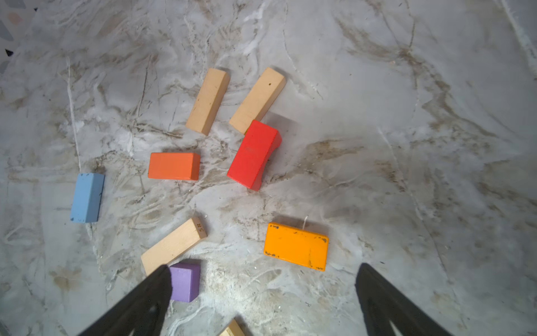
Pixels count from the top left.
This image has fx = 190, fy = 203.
When the blue block @ (88, 189) is moved to the red block @ (261, 140), does it go right or left in the photo?
Right
Toward which side of the frame must the yellow-orange block @ (299, 246) be moved to get to the blue block @ (88, 189)? Say left or right.
Left
Camera directions only: what left/right, up/down and forward/back move takes the orange block @ (170, 166) to the red block @ (261, 140)? (in inches)
Right 4.2 in, up 0.9 in, back 1.5 in
right or left: where does the tan block @ (263, 93) have to go to get to the blue block @ (88, 189)?
Left
Is the orange block @ (170, 166) narrower than a width of 2 in? Answer yes or no.
Yes
is the blue block @ (88, 189) down or up from the tan block @ (263, 93) in the frame
Down
